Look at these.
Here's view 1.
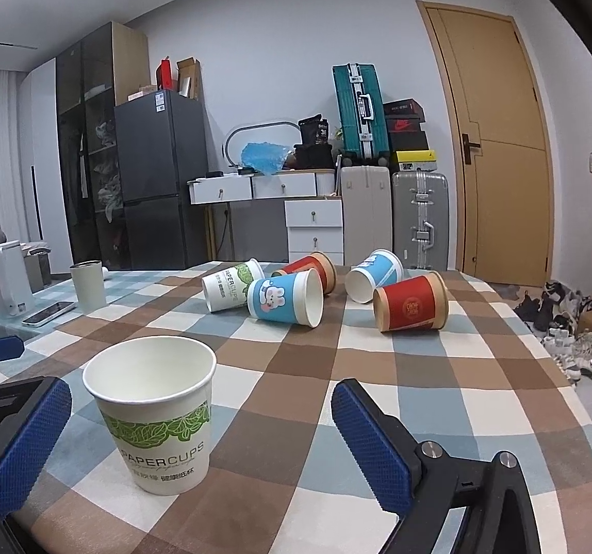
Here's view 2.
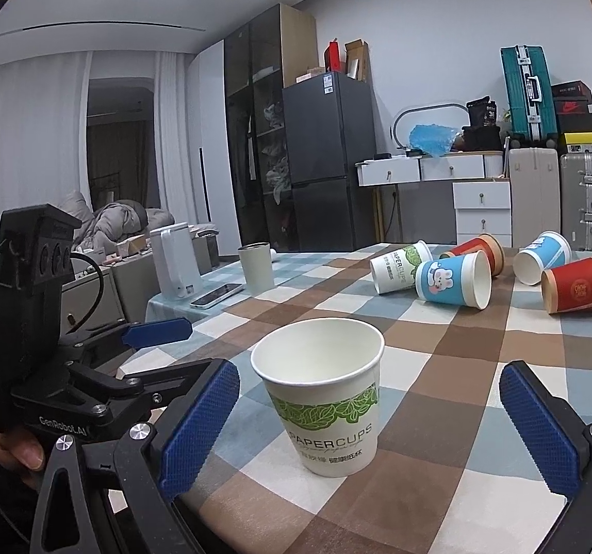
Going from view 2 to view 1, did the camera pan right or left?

right

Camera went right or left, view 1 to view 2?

left

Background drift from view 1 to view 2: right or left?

right

